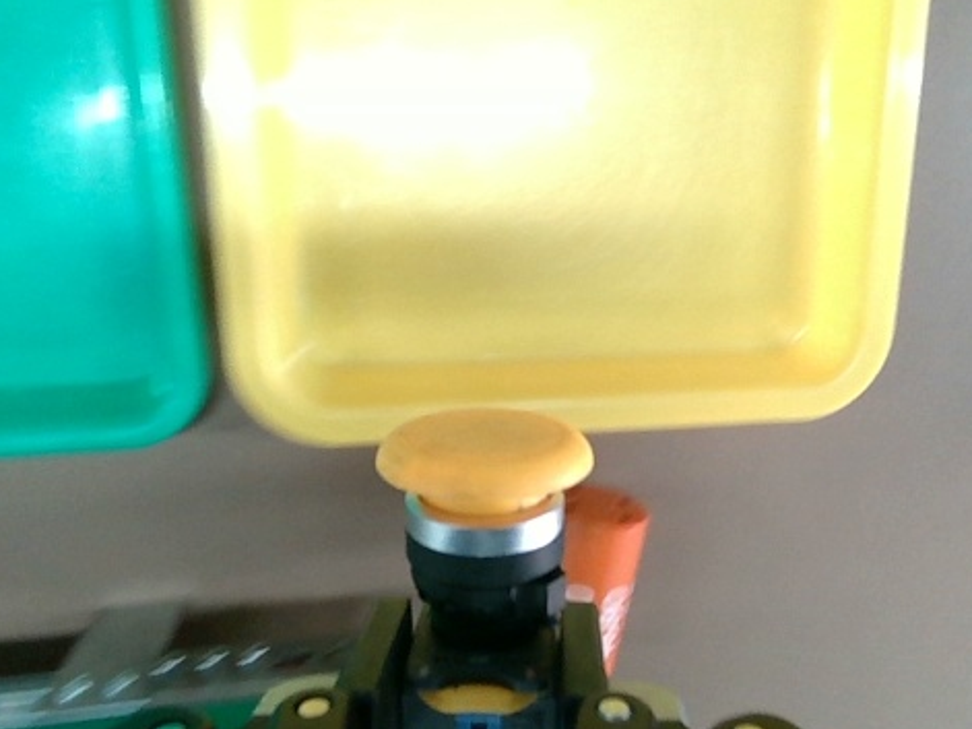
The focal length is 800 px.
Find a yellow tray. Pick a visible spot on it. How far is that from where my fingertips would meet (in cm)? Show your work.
Where the fingertips would meet: pixel (489, 652), depth: about 16.4 cm
Yellow tray: pixel (562, 129), depth: about 31.8 cm
Forward = object depth - fingertip depth = 31.8 - 16.4 = 15.4 cm
Right of the fingertips: about 1.9 cm
Down from the fingertips: about -15.2 cm
Straight-line distance = sqrt(forward^2 + right^2 + down^2) = sqrt(15.4^2 + 1.9^2 + (-15.2)^2) = 21.7 cm
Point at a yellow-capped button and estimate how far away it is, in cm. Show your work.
Pixel: (475, 461)
Edge pixels: (376, 464), (591, 464)
Apparent size = 591 - 376 = 215 px
True size: about 3.9 cm
Depth = focal length * true size / apparent size = 800 * 3.9 / 215 = 14.5 cm
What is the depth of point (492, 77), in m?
0.309
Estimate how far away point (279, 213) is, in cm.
29.8
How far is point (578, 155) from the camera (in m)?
0.321
